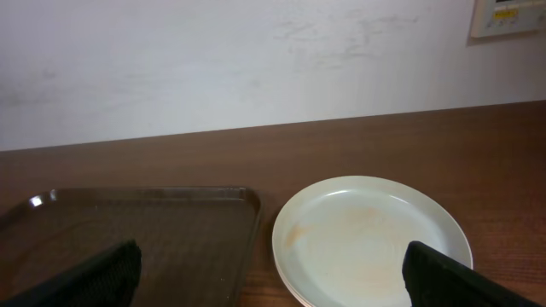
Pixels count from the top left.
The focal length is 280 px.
fingertips to the tray at <190, 225>	11.7 inches
forward gap from fingertips along the tool axis to the white plate at <350, 222>	7.4 inches
sideways move to the white plate at <350, 222>	right: 3.6 inches
